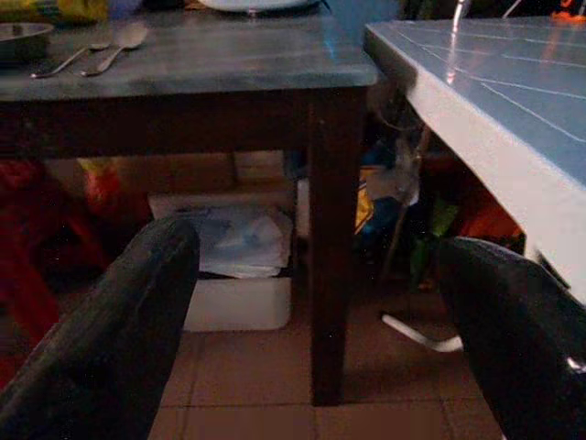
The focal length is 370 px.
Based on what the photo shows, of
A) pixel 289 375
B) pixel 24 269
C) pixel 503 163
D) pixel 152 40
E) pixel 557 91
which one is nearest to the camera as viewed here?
pixel 503 163

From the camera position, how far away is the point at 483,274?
3.15 inches

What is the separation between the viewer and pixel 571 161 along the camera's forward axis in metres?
0.188

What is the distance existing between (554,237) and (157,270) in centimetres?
18.6

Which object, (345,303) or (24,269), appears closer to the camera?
(345,303)

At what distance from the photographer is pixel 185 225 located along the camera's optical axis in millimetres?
92

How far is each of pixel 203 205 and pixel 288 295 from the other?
31.7 cm

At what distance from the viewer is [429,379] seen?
2.802 feet

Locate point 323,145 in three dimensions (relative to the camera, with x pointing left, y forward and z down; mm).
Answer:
(-27, 410, -85)

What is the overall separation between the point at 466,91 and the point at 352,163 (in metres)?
0.156

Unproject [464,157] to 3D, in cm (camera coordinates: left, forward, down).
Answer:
(-12.1, 26.9, -4.8)

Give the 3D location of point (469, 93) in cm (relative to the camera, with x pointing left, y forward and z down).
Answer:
(-13.2, 28.6, -10.0)

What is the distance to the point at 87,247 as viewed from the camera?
907 millimetres

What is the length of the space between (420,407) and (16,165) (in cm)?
101.9

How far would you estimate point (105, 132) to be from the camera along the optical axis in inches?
15.68

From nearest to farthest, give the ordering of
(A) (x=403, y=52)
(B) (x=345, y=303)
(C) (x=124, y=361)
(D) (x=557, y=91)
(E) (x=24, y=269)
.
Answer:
(C) (x=124, y=361)
(D) (x=557, y=91)
(A) (x=403, y=52)
(B) (x=345, y=303)
(E) (x=24, y=269)

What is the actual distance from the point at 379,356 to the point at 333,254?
50.2cm

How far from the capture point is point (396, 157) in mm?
822

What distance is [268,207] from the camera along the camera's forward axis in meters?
0.930

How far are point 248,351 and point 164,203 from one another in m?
0.435

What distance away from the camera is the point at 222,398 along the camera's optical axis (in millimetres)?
837
